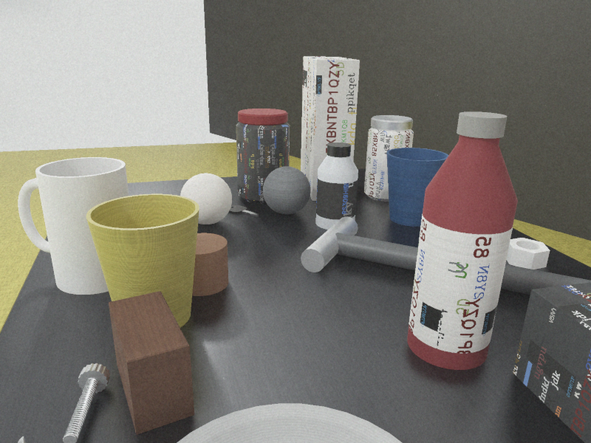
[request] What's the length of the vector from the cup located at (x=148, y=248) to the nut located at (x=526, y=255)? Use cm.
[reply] 39.4 centimetres.
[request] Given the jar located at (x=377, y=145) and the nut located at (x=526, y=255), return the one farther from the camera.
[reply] The jar.
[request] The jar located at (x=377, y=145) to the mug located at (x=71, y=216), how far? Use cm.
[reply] 44.0 centimetres.
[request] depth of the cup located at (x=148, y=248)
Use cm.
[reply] 34.3 centimetres.
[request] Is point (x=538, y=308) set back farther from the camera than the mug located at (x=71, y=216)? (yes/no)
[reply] No.
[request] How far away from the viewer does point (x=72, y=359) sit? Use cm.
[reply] 35.3 centimetres.
